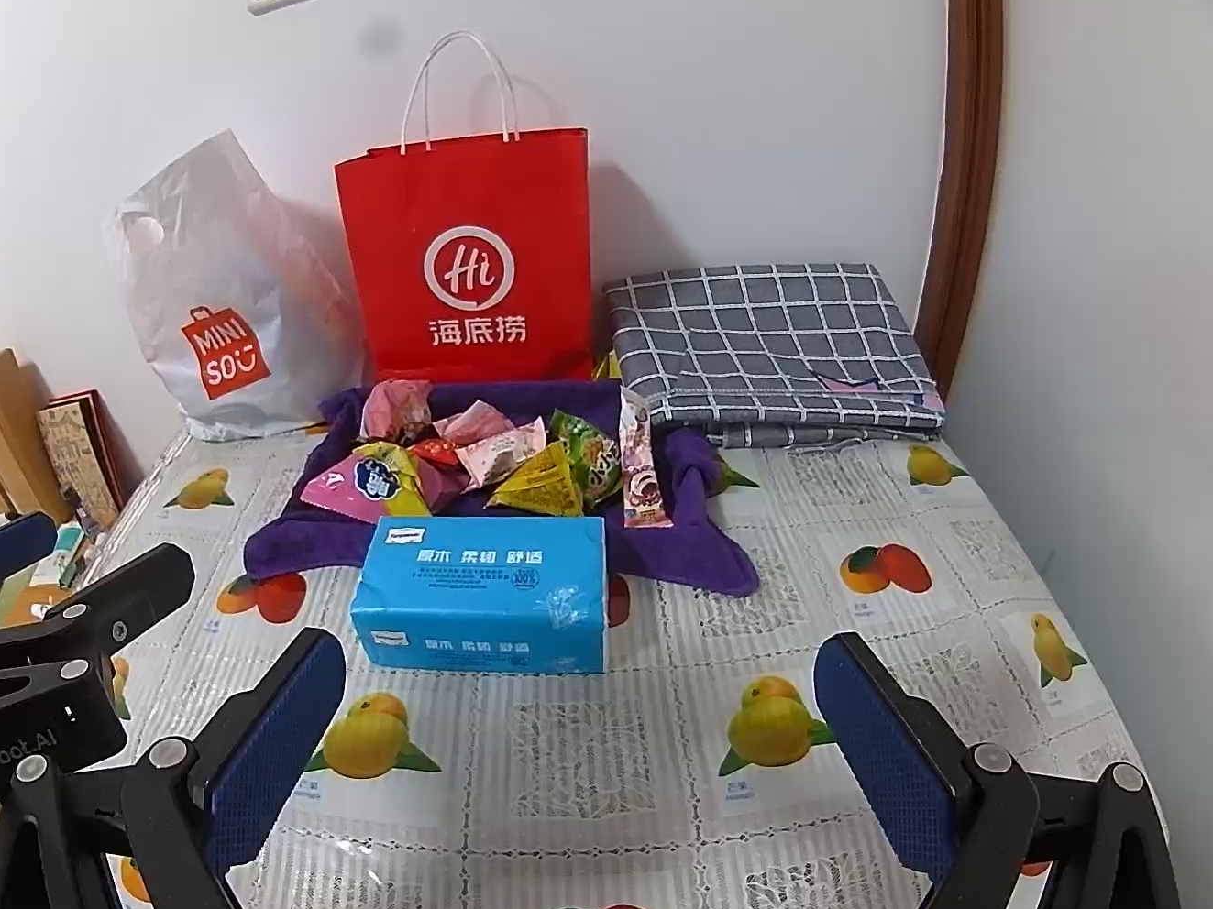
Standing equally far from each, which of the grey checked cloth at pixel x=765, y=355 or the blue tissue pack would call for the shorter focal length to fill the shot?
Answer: the grey checked cloth
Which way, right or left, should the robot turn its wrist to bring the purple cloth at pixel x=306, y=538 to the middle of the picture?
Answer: left
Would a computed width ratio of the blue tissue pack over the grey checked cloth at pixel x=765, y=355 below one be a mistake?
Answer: no
